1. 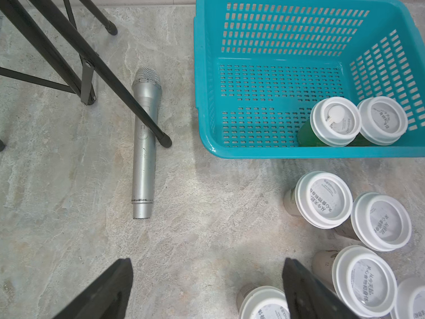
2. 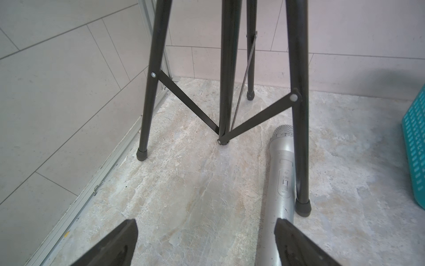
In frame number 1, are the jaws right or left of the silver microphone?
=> right
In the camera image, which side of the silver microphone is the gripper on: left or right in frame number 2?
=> left
